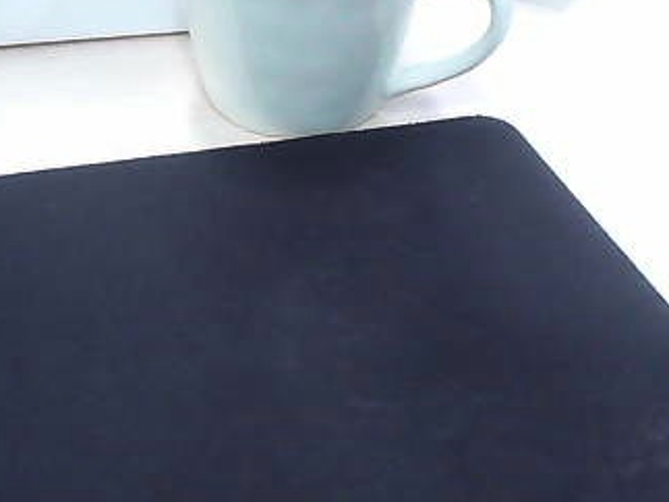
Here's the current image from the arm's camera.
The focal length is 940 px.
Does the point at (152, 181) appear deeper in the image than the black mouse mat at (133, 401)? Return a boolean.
true
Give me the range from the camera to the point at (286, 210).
0.345 metres
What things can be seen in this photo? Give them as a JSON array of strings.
["pale mug with a handle", "dark flat mat with a rounded corner", "white surface", "partly visible pale object at the top left"]
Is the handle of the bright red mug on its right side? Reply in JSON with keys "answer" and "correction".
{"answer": "The handle is on the right side", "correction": "The mug is pale blue-green, not bright red"}
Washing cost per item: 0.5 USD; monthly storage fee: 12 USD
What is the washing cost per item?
0.5 USD
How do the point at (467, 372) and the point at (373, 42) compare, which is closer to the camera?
the point at (467, 372)
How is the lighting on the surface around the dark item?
Very bright, washed out
